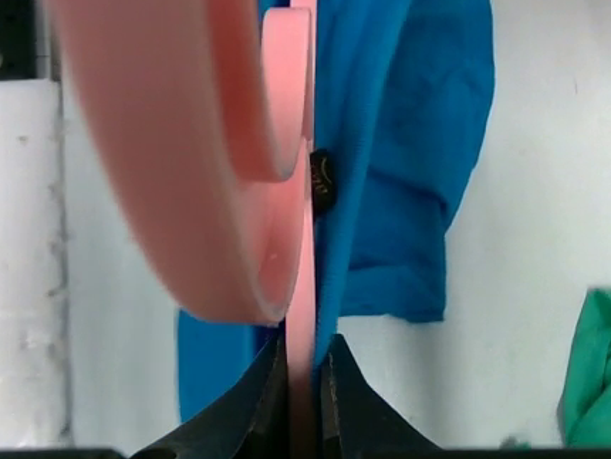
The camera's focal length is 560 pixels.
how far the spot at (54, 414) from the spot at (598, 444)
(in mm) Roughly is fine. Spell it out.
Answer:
three hundred eighty-five millimetres
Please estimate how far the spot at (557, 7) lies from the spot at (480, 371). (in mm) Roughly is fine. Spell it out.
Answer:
three hundred thirty millimetres
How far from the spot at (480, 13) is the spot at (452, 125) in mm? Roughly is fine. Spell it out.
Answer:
one hundred seven millimetres
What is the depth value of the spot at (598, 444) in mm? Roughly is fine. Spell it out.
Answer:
three hundred eighty-five millimetres
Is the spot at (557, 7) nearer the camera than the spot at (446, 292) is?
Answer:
no
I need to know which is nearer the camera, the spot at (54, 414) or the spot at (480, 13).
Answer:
the spot at (54, 414)
